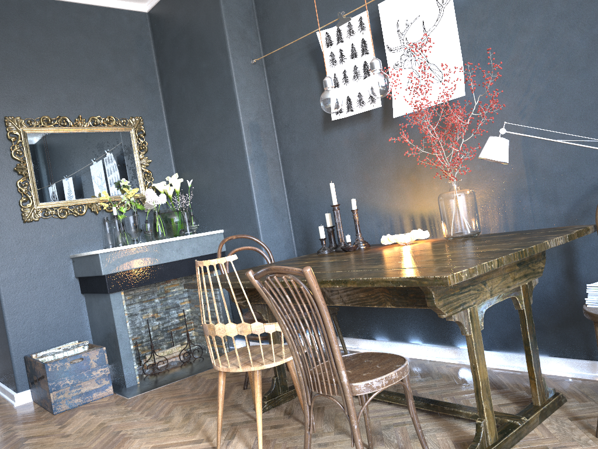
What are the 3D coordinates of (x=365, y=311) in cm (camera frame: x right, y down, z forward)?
(44, 53, 347)

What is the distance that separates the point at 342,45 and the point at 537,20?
3.78ft

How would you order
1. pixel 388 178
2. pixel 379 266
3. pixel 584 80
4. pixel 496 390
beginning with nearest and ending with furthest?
pixel 379 266
pixel 584 80
pixel 496 390
pixel 388 178

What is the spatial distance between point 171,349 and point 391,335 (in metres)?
1.74

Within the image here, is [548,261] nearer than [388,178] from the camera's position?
Yes

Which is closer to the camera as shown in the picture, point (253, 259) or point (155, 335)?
point (253, 259)

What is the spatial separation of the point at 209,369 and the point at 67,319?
1160mm

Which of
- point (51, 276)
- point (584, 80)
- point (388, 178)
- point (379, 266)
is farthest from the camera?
point (51, 276)

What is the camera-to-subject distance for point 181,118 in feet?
14.2

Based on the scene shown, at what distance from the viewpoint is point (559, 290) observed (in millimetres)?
2474

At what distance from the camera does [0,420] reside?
3316 millimetres

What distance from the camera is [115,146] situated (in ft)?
13.8

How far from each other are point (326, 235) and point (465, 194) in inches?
53.0

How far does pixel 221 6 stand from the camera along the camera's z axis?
369 centimetres

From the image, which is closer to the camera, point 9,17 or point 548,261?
point 548,261

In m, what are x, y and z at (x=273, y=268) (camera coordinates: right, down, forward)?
(-0.08, 0.11, 1.64)

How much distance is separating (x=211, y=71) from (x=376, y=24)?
1401 mm

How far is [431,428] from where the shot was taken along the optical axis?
84.8 inches

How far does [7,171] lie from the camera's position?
3.71 metres

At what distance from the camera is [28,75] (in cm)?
386

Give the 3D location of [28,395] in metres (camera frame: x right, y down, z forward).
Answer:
(-1.91, 1.15, 3.66)

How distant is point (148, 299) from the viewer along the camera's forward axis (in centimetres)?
425

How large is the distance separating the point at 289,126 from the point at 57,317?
2218 millimetres
